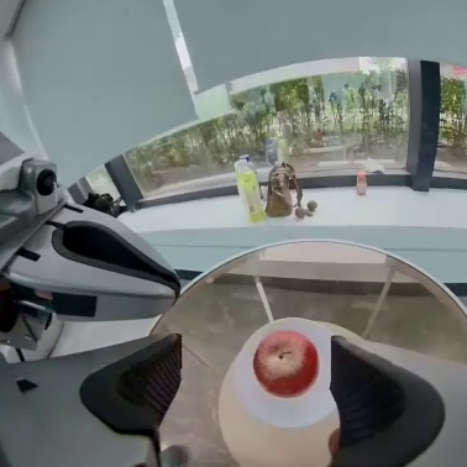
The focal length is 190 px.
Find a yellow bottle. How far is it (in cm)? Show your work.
Pixel: (250, 193)
Opposite edges: (242, 159), (255, 223)
Span in the image = sqrt((255 - 242)^2 + (223 - 159)^2) = 65 px
Real span: about 25.1 cm
Distance = focal length * real span / span in the image = 190 * 25.1 / 65 = 73.4 cm
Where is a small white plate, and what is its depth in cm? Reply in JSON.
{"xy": [282, 407], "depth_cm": 19.7}
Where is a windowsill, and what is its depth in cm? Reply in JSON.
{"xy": [398, 218], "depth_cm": 55.4}
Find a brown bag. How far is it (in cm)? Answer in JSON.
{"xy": [284, 193], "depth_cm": 64.5}
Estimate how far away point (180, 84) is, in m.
0.62
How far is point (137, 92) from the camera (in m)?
0.68
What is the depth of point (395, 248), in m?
0.58
